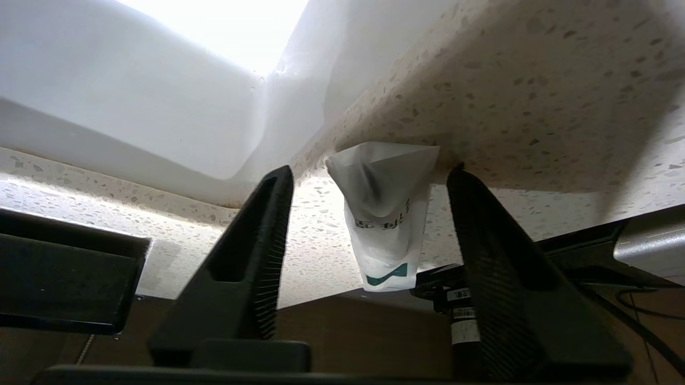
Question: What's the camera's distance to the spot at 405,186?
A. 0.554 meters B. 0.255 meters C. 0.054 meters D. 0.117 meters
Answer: D.

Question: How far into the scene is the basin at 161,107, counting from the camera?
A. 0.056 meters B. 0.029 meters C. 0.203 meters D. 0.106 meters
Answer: C.

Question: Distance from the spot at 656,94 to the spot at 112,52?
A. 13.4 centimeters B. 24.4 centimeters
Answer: B.

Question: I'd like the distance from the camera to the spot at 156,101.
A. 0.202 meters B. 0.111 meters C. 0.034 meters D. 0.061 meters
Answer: A.

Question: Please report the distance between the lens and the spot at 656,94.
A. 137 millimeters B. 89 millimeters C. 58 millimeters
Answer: B.

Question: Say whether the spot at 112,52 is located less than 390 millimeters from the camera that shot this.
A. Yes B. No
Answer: A.

